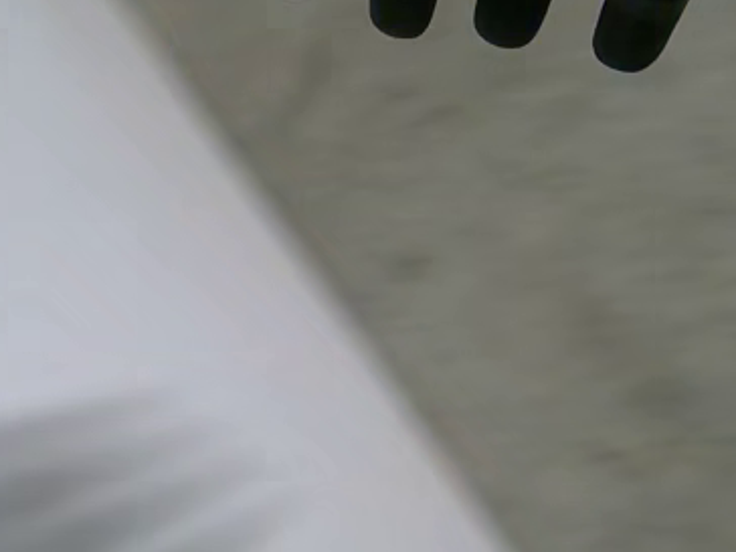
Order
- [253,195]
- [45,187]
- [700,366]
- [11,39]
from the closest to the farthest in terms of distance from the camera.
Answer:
[45,187] < [11,39] < [700,366] < [253,195]

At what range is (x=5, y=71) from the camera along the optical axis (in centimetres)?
44.4

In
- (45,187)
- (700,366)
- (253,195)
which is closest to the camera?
(45,187)

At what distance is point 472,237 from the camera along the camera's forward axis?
0.63 meters

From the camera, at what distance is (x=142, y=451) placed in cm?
32.5

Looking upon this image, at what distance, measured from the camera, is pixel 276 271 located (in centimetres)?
59.8

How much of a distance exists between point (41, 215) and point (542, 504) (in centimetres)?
42.2

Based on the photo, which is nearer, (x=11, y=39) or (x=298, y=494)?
(x=298, y=494)

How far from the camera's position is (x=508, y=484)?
618mm

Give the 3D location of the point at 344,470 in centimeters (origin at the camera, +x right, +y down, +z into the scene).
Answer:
(-1.4, 11.5, 47.1)

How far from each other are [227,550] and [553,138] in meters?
0.41

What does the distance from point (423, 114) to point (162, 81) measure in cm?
22.6

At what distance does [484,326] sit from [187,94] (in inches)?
13.23

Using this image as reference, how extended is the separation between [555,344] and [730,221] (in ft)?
0.47

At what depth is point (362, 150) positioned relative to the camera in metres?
0.66

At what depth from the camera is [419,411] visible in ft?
2.11

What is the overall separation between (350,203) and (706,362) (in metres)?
0.29

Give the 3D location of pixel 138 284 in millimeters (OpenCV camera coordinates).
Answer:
(-122, 4, 413)

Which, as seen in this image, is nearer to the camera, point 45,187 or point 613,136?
point 45,187

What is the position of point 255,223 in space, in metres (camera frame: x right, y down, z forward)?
(-0.091, -0.042, 0.634)

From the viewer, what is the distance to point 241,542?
1.118ft

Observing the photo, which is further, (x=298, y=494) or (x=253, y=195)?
(x=253, y=195)

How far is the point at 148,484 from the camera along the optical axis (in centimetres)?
31.4
